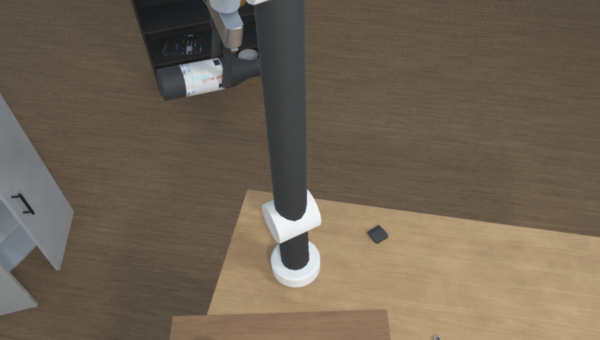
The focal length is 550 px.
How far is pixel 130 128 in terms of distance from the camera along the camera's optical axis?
2.59m

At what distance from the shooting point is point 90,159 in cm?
247.4

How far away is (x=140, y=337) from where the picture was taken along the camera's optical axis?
1.93 meters

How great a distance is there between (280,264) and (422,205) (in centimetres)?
127.3

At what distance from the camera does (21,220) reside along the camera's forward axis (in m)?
1.85

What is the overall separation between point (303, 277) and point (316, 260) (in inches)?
1.72

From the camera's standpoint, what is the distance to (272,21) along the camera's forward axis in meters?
0.60

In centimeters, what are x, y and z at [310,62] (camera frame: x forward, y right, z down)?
(283.6, 5.4, -55.6)

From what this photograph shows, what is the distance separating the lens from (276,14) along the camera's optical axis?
0.60 m

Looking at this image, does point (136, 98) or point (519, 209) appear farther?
point (136, 98)

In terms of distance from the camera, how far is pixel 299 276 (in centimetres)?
106.5

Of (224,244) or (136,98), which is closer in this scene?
(224,244)

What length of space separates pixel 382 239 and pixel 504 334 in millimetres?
290

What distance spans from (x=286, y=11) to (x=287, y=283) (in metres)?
0.62

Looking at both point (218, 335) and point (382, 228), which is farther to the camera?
point (382, 228)

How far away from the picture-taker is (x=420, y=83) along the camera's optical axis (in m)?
2.70

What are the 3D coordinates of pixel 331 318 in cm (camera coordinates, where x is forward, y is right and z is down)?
(104.3, 6.1, 28.2)
